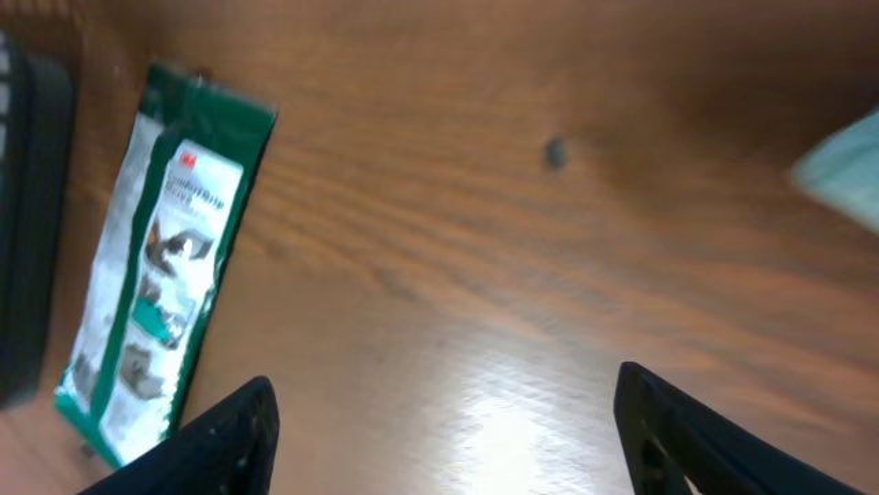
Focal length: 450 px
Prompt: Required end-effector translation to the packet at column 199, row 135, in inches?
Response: 6.2 left, 0.6 up, 8.8 forward

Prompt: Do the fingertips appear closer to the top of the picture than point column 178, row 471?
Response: yes

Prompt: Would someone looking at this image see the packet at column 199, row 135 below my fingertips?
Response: no

